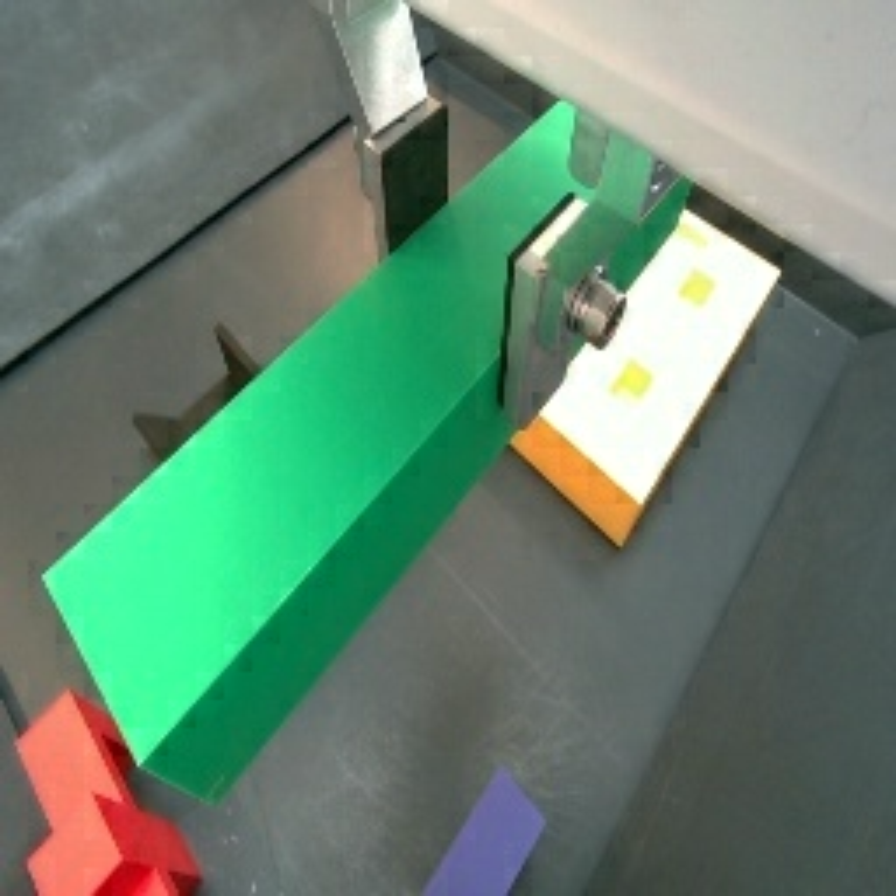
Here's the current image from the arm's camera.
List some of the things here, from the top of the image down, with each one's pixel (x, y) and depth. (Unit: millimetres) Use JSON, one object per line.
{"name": "orange and white block", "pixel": [610, 435], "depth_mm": 387}
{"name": "red plastic block", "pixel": [75, 757], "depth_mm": 285}
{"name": "purple block", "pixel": [491, 848], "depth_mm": 268}

